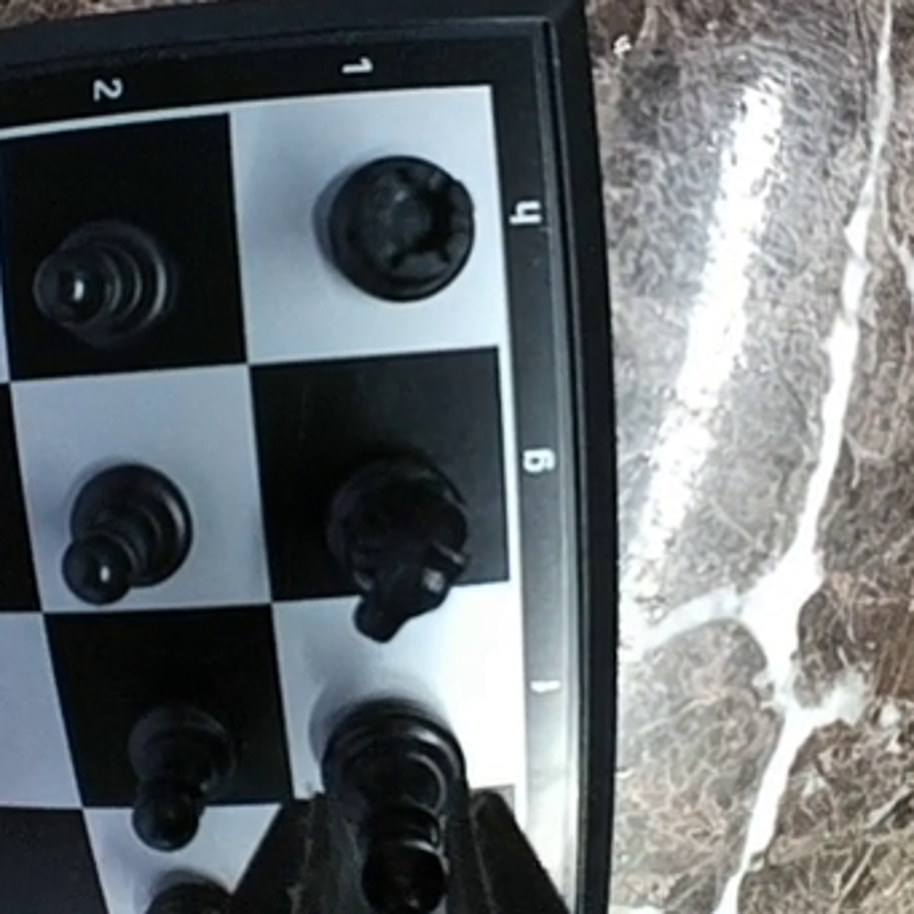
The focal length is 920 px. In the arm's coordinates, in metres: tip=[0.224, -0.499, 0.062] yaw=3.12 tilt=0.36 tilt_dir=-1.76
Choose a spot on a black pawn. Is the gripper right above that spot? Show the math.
Black pawn: at (129, 513)
Going straight down, the gripper lands at: (381, 747)
Offset right in the picture ~ -0.030 m
Offset up in the picture ~ 0.033 m
Picture right, in the arm's axes = (cos(yaw), sin(yaw)) = (cos(3.12), sin(3.12)) = (-1.000, 0.022)
Picture up, in the arm's axes = (-sin(yaw), cos(yaw)) = (-0.022, -1.000)
Move = offset right * picture right + offset up * picture up = -0.030 * (-1.000, 0.022) + 0.033 * (-0.022, -1.000) = (0.029, -0.034) m
Goal = tip + move = (0.224, -0.499) + (0.029, -0.034) = (0.253, -0.533) m
Length of the move = sqrt(0.029**2 + (-0.034)**2) = 0.045 m
Lined up (within 0.02 m)? 0.045 >= 0.02, so no
